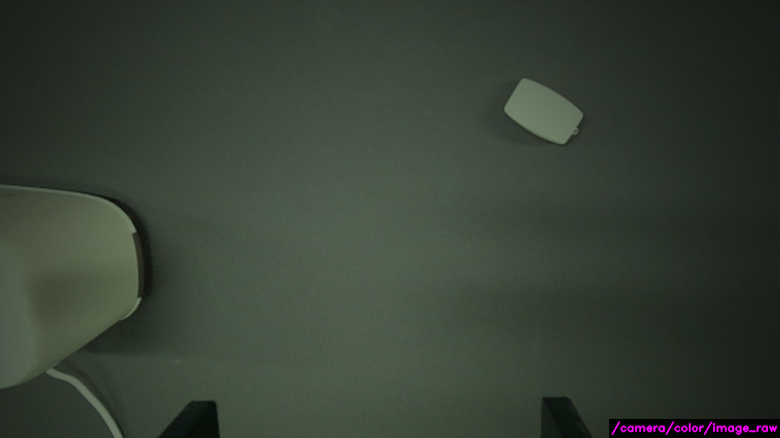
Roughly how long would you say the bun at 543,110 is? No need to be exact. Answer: 7cm
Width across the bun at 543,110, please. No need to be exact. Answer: 4cm
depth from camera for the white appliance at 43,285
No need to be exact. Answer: 43cm
